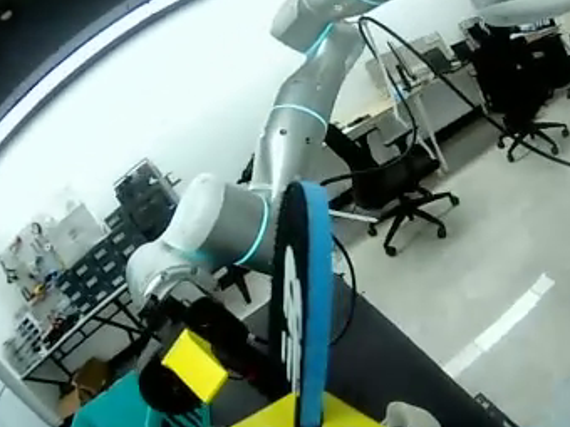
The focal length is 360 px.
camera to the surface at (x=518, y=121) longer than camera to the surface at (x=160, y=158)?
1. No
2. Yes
1.
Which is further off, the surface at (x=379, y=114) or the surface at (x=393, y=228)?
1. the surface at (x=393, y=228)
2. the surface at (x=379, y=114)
2.
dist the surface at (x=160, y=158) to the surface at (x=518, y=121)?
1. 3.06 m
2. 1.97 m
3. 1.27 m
1.
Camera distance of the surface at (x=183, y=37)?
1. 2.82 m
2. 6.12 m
1.
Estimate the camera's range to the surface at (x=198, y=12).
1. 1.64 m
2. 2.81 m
2.
